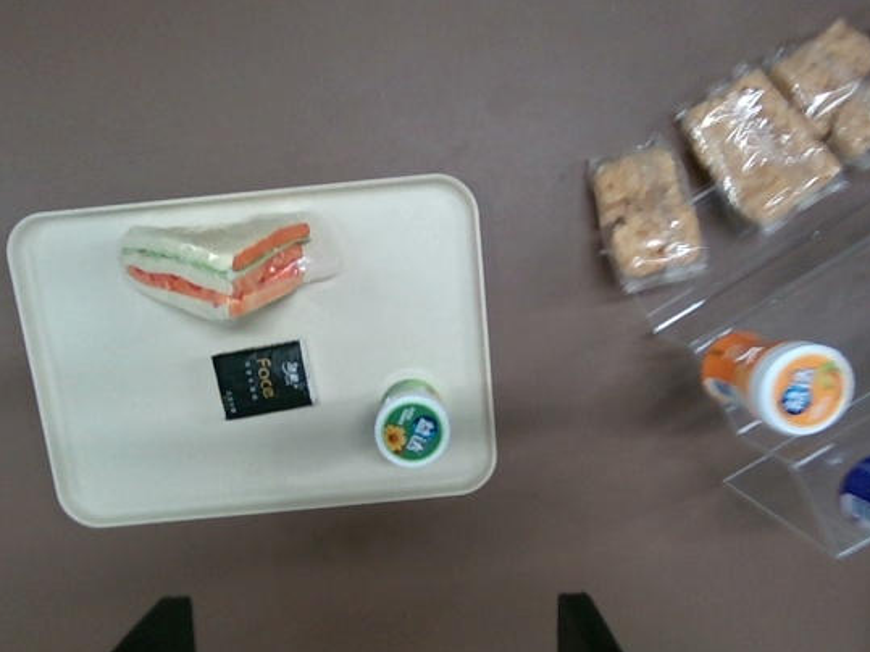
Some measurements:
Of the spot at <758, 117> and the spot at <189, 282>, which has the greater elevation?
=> The spot at <189, 282>
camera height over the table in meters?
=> 0.521m
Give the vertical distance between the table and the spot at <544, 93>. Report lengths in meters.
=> 0.000m
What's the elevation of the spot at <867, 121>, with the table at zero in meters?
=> 0.054m
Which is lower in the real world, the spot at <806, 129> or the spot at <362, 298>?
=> The spot at <362, 298>
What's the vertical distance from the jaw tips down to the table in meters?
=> 0.378m
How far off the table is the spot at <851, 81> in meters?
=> 0.039m
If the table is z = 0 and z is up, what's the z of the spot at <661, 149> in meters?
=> 0.022m
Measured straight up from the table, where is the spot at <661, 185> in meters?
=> 0.038m
